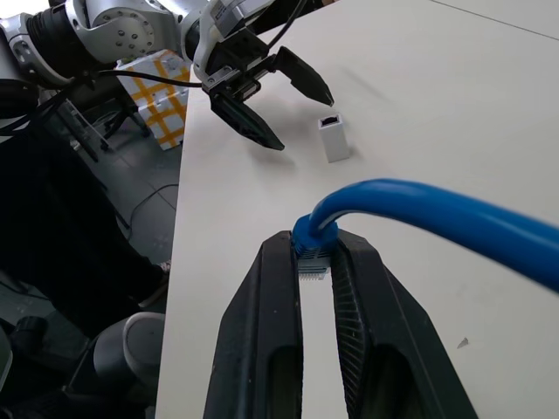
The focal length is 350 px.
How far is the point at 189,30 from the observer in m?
0.30

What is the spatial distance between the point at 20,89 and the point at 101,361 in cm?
27.0

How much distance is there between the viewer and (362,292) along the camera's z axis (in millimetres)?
67

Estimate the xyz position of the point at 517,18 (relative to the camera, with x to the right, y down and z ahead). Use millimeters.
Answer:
(262, -208, 360)

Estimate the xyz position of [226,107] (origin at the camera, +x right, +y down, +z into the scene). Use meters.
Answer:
(-0.041, -0.092, 0.301)

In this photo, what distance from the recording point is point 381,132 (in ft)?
0.98

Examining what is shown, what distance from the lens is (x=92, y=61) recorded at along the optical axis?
31.4 centimetres

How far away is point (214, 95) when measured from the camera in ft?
0.99

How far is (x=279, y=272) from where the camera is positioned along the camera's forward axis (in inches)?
2.87

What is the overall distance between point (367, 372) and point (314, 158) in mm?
254

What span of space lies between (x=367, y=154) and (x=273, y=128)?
0.12 metres

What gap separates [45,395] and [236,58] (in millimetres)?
345

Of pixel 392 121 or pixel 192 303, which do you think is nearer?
pixel 192 303

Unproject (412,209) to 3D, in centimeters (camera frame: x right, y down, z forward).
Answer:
(2.2, 0.0, 5.3)

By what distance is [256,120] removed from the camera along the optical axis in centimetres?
29.8

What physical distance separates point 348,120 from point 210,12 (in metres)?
0.15

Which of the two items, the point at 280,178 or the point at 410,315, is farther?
the point at 280,178

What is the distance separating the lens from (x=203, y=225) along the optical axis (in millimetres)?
288

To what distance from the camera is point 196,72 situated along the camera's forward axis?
0.30m

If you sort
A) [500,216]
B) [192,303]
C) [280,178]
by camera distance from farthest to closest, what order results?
[280,178] > [192,303] > [500,216]

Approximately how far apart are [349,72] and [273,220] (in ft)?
0.77

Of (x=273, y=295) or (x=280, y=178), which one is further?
(x=280, y=178)

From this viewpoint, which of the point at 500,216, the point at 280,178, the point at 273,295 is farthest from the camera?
the point at 280,178
